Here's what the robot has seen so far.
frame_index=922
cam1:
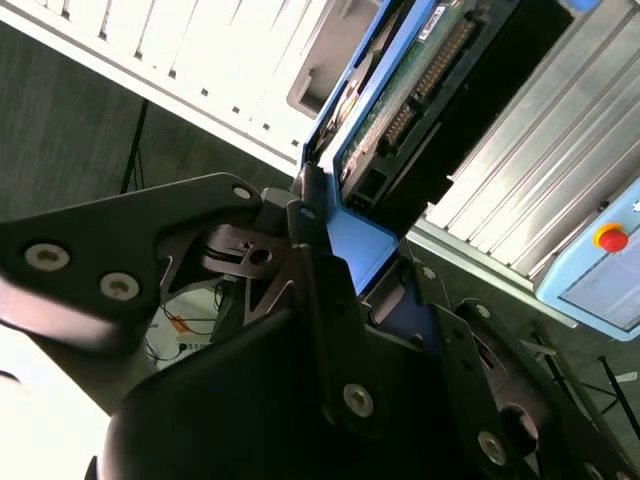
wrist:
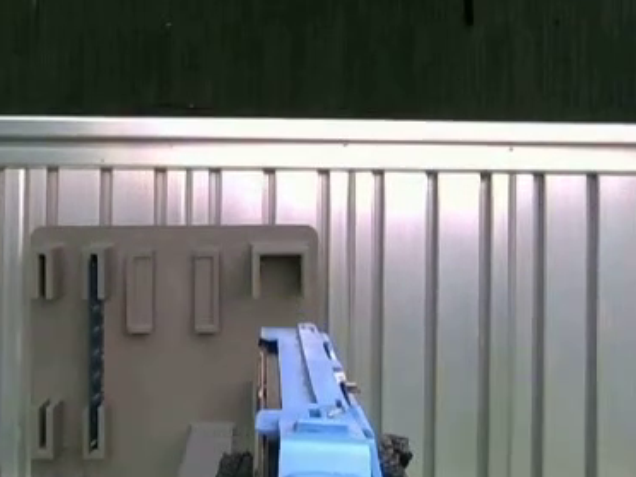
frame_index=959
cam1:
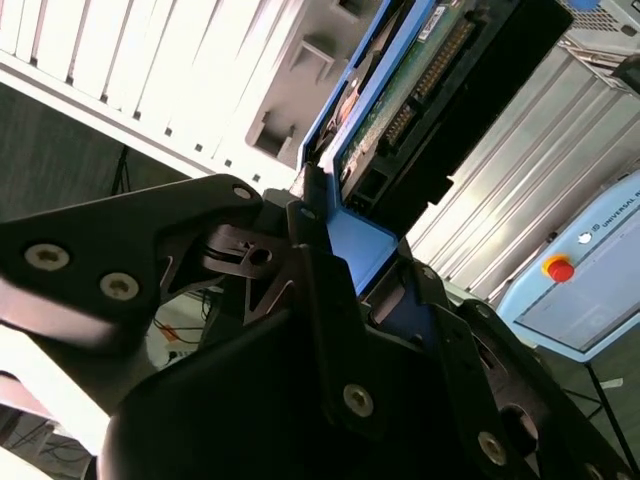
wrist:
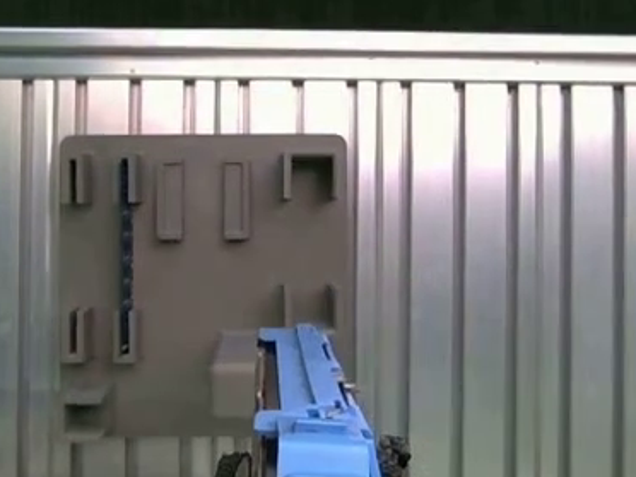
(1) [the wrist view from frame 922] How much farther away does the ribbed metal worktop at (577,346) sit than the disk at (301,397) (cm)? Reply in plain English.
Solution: Just about 33.5 centimetres.
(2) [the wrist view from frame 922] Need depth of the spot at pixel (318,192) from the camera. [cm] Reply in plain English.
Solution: 49.3 centimetres.
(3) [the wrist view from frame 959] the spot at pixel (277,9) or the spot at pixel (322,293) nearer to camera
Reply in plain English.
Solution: The spot at pixel (322,293), by the look of it.
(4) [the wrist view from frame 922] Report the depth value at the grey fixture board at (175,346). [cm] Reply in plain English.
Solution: 47.9 centimetres.
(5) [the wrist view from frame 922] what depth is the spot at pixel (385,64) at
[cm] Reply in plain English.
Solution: Somewhere near 127.2 centimetres.
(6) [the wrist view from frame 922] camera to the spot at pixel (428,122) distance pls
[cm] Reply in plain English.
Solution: Approximately 49.6 centimetres.
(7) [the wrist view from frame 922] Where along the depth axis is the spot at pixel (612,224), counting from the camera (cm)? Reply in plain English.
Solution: The spot at pixel (612,224) sits about 51.3 centimetres away.
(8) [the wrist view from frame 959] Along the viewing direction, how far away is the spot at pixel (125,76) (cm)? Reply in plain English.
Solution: Around 47.7 centimetres.
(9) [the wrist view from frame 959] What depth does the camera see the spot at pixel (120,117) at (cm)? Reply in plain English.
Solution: It's roughly 47.8 centimetres from the lens.
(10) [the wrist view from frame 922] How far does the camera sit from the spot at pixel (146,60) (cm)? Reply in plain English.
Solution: Roughly 124.8 centimetres from the viewpoint.
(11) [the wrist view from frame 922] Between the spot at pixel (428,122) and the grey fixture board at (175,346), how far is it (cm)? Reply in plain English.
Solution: Looks like 24.3 centimetres.
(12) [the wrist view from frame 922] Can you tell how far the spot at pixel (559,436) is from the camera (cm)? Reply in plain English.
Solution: Its depth is about 51.8 centimetres.
